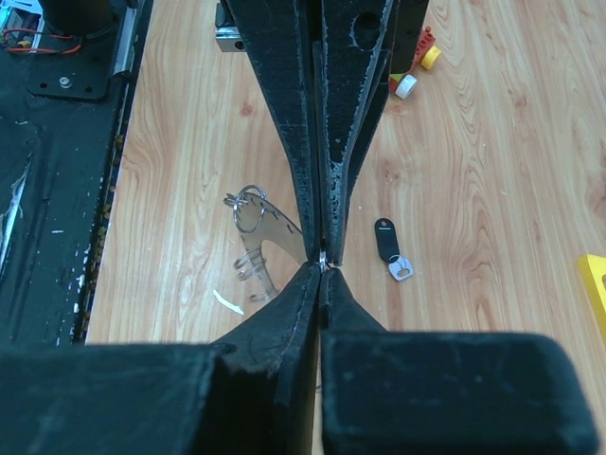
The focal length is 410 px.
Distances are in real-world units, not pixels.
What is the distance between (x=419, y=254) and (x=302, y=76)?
1.071 ft

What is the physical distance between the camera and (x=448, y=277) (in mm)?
403

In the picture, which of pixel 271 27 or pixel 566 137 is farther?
pixel 566 137

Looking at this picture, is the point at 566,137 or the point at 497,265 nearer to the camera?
the point at 497,265

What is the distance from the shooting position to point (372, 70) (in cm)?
11.0

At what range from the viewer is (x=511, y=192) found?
1.481ft

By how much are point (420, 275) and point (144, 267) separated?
0.852 ft

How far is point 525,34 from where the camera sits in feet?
1.827

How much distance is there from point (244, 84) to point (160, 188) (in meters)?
0.152

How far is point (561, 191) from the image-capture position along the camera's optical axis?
0.460 metres

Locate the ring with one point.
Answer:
(236, 210)

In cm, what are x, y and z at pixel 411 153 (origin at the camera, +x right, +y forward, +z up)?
(12.4, 45.4, 8.5)

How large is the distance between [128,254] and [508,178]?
0.413 meters

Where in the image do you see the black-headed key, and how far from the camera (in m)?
(385, 240), 0.404 m

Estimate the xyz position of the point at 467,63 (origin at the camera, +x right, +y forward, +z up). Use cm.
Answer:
(21.8, 51.8, 21.7)

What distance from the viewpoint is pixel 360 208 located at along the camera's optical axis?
1.376 feet

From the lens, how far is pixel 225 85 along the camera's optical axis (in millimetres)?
455

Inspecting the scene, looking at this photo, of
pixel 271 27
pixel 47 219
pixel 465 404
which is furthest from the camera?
pixel 47 219

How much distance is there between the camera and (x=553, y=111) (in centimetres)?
50.8
